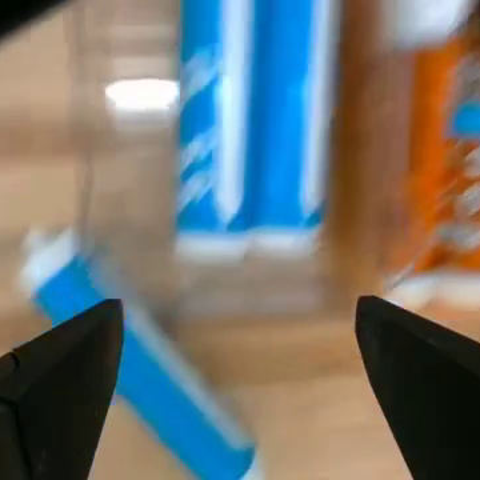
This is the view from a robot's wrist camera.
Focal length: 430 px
[request] Figure out the distance from the fingertips to the Gorilla sealant tube at (x=70, y=284). (in centimetres)
[reply] 18.8
